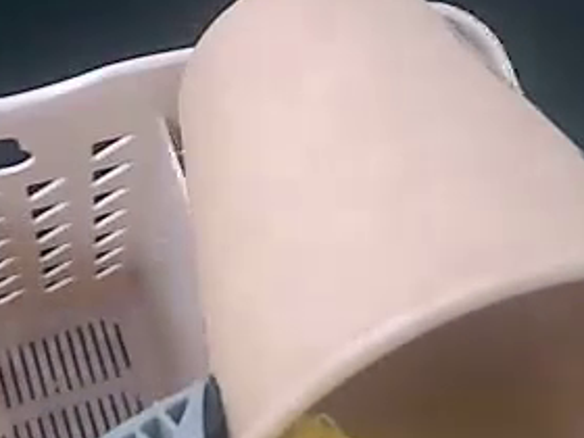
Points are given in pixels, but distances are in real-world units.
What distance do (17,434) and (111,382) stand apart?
3.4 centimetres

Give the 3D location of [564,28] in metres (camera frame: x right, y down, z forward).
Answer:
(0.118, -0.082, 0.410)

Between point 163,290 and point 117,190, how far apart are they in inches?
2.42

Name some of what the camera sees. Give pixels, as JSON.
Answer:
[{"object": "brown paper cup", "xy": [441, 268]}]

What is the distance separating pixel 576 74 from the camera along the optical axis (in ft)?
1.324

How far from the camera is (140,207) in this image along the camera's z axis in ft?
0.896

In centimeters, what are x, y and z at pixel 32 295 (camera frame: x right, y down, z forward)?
(-8.4, 2.5, 30.8)

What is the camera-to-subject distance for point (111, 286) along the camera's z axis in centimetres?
32.0

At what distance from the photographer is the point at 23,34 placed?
36.6 centimetres

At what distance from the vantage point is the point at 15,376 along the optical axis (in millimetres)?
322

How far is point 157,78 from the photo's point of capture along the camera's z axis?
217 mm

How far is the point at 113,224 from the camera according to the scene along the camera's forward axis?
280 millimetres

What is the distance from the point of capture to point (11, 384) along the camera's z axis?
32.1cm
